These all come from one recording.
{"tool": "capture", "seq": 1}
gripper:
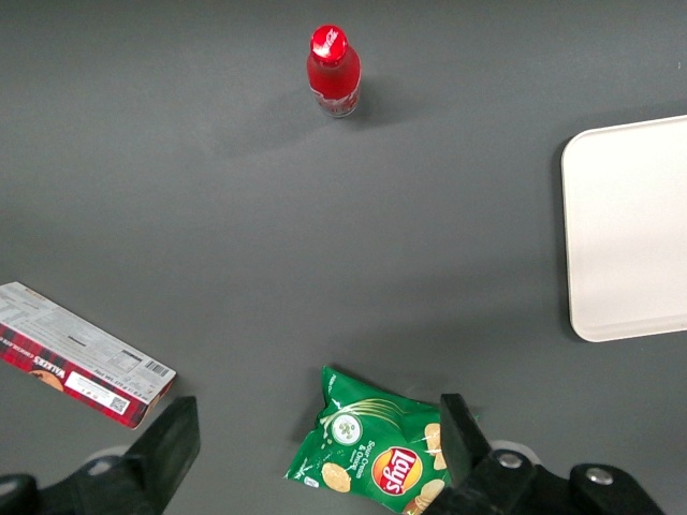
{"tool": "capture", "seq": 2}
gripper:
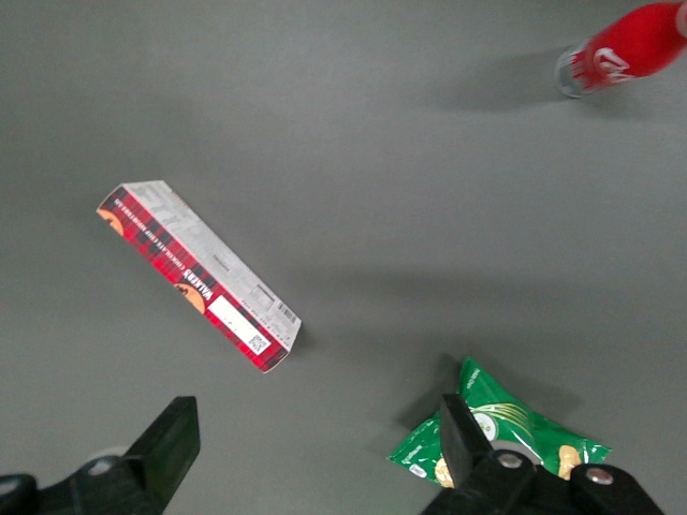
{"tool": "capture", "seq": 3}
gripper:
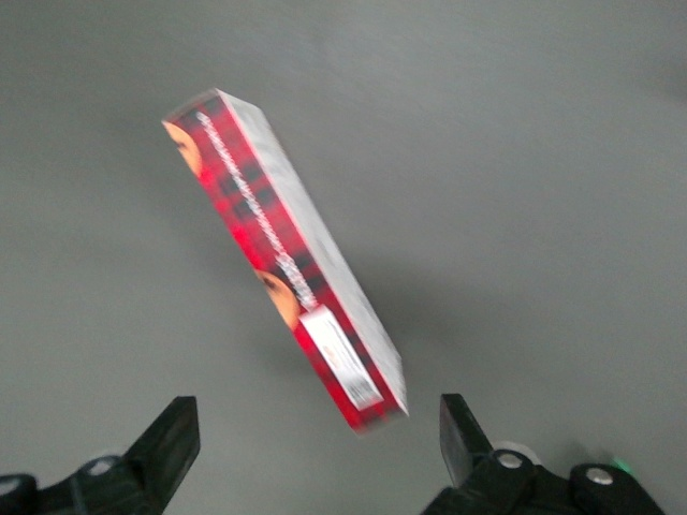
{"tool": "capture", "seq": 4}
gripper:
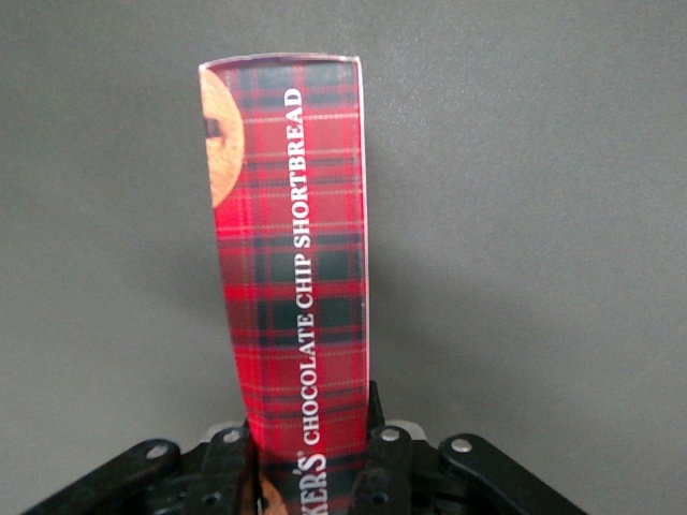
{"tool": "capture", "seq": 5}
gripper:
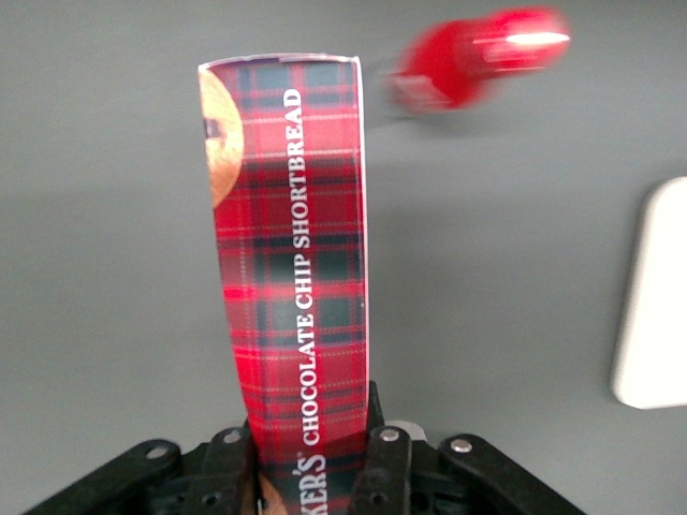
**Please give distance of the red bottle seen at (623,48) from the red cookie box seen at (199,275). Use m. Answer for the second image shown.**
0.421m

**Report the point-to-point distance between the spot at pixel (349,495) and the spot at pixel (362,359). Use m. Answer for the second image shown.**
0.206m

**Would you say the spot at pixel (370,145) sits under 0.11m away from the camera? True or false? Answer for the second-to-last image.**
False

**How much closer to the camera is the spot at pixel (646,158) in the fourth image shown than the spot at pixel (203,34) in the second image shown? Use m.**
0.270m

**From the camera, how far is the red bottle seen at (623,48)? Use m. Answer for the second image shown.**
0.329m

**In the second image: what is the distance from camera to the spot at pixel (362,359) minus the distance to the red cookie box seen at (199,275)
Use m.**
0.103m

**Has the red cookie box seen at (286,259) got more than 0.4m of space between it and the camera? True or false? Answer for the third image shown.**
False

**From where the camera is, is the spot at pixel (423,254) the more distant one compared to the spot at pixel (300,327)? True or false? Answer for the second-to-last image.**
True

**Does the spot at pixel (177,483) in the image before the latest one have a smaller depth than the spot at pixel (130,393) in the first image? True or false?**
True

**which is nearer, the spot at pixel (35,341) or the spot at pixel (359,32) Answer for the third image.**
The spot at pixel (359,32)

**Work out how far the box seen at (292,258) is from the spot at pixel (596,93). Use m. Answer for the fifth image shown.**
0.388m

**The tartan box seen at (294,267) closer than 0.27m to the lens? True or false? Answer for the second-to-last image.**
True

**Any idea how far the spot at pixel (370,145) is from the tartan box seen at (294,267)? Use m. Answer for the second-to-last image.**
0.098m

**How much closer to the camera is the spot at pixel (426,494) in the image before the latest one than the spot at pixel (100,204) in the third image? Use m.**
0.245m

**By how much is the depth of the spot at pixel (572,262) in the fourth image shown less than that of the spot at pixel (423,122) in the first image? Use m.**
0.309m

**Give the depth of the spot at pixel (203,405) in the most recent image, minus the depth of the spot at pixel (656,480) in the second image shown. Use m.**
-0.137m

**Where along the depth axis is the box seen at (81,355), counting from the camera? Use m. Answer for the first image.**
0.483m

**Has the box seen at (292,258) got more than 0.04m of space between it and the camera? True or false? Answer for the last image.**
True

